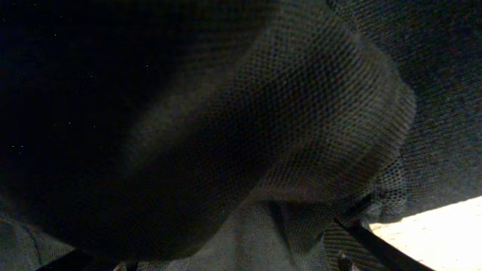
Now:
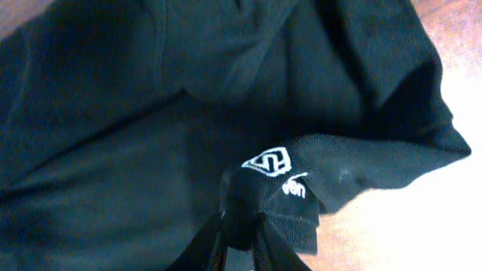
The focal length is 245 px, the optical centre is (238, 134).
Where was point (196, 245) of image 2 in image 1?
on the gripper
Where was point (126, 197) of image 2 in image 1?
out of view
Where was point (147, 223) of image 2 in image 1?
out of view
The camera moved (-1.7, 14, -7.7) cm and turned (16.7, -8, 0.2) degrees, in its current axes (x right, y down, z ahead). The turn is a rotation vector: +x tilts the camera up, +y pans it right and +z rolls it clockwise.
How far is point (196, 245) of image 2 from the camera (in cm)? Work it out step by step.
In image 1: it moves with the camera, so can't triangulate
Depth ≈ 6.5 cm
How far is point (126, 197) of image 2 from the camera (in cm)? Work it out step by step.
In image 1: out of view, so can't triangulate
Depth ≈ 21.8 cm
